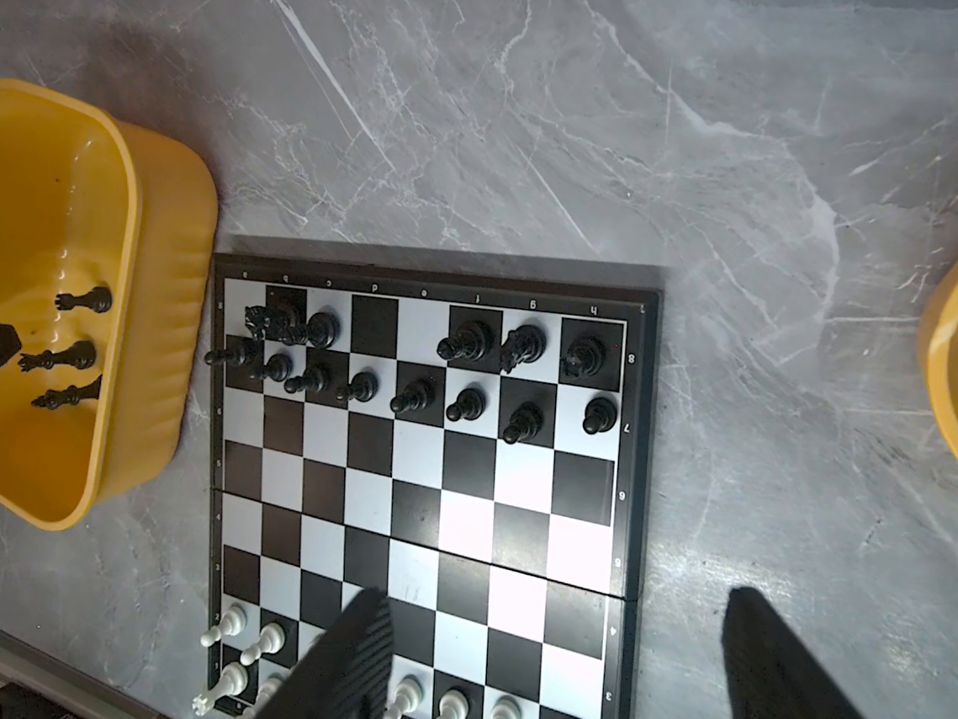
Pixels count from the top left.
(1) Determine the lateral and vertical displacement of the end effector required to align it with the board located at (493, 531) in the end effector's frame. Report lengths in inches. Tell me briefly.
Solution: The gripper should go 1.2 inches left and 6.1 inches down.
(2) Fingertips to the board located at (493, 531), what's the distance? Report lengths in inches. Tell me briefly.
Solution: My estimate: 8.7 inches.
